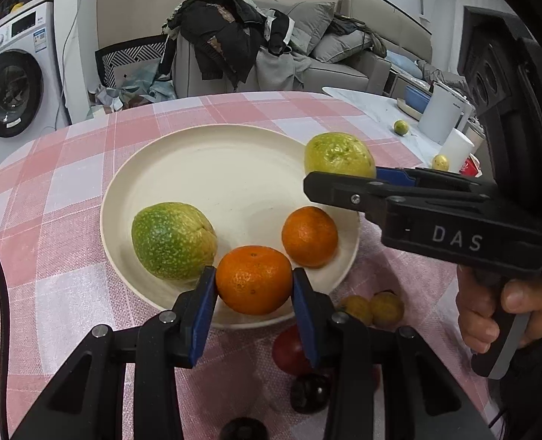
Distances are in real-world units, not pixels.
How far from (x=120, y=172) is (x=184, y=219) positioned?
0.295 feet

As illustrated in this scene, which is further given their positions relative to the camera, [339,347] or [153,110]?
[153,110]

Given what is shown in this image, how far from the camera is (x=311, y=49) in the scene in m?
1.119

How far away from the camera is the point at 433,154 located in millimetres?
584

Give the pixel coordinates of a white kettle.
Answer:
(444,116)

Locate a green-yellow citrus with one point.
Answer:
(171, 239)

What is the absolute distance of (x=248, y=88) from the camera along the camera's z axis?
92.6cm

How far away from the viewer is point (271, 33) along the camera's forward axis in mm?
833

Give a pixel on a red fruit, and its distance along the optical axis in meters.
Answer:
(290,350), 0.101 meters

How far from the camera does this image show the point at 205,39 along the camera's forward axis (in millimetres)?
638

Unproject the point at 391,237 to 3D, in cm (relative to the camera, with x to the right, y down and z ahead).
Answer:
(4.5, 0.7, 7.7)

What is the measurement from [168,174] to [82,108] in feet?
3.682

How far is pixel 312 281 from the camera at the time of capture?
0.146 metres

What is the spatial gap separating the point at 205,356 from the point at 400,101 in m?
1.119

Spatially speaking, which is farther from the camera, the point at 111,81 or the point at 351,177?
the point at 111,81

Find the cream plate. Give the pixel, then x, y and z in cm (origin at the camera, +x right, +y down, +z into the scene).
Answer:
(222, 165), at (-4.5, -5.1, 20.8)

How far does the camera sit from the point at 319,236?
139mm

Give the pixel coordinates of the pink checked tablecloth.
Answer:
(53, 210)

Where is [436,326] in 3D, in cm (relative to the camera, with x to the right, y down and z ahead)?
(14.3, 9.1, 14.3)

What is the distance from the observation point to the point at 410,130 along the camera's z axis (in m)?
0.665

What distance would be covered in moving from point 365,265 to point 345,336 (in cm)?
11.7

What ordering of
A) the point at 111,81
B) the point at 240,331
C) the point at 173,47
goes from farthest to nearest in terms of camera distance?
the point at 111,81, the point at 173,47, the point at 240,331
